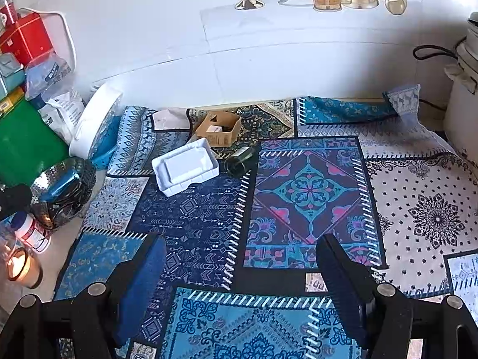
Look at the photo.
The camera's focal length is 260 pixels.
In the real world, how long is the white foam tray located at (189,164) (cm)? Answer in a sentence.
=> The real-world length of the white foam tray located at (189,164) comes to approximately 11.5 centimetres.
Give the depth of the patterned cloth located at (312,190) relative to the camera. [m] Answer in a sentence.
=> The patterned cloth located at (312,190) is at a depth of 0.405 metres.
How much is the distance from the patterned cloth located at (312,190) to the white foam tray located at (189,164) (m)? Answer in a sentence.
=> The straight-line distance between the patterned cloth located at (312,190) and the white foam tray located at (189,164) is 0.218 metres.
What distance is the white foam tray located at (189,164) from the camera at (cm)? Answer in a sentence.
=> The z-distance from the camera to the white foam tray located at (189,164) is 45.5 centimetres.
